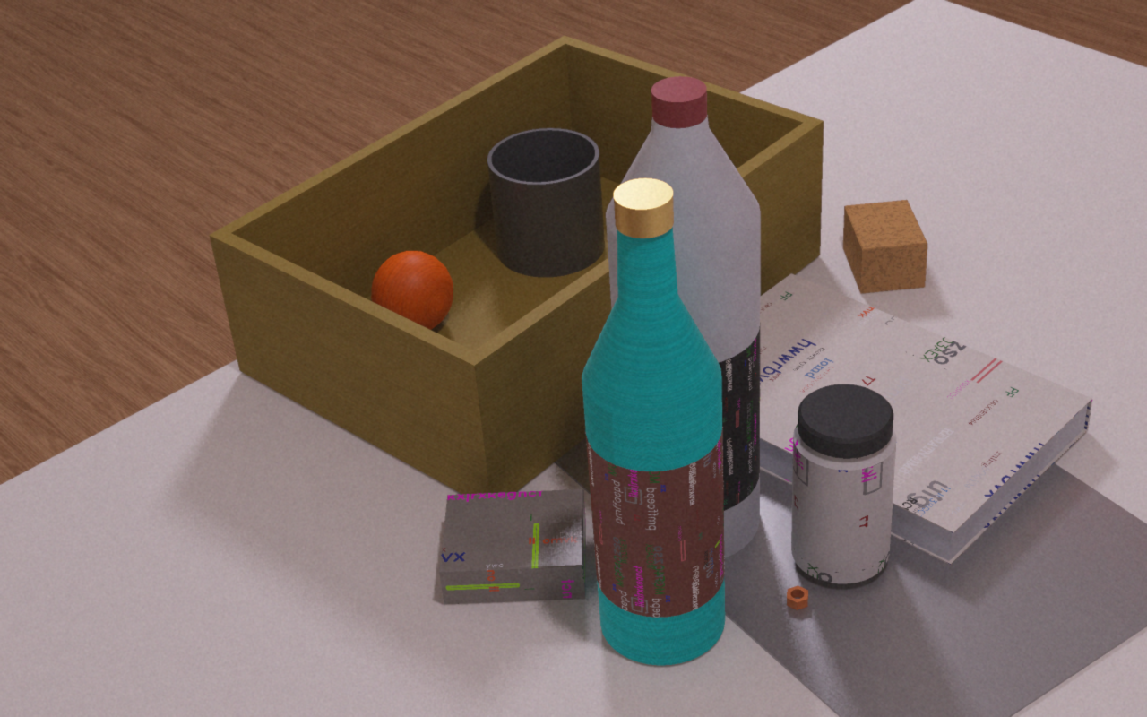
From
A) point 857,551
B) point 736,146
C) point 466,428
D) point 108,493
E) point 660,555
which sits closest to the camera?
point 660,555

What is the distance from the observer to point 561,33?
3171 millimetres

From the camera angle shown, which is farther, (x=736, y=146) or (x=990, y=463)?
(x=736, y=146)

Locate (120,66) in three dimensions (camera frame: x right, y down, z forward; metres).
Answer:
(-0.846, -0.544, 3.177)

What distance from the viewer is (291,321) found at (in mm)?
1182

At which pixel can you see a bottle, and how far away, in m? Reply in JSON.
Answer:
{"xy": [655, 450], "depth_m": 0.908}

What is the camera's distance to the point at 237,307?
48.25 inches

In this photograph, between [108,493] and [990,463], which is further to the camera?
[108,493]

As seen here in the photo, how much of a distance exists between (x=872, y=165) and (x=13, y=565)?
771 mm

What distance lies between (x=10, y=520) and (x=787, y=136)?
61.5 centimetres

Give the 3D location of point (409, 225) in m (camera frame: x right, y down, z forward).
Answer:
(-0.130, -0.105, 1.341)

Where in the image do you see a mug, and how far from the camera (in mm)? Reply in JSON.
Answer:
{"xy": [547, 211], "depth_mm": 1305}

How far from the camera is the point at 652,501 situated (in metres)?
0.929

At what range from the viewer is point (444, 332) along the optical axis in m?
1.290

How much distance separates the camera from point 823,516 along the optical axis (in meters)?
1.015

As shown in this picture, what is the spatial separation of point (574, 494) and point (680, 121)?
0.282 metres

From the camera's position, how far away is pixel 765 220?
1.264 metres

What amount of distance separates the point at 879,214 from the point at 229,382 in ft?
1.678

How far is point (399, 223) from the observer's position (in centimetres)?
133.2
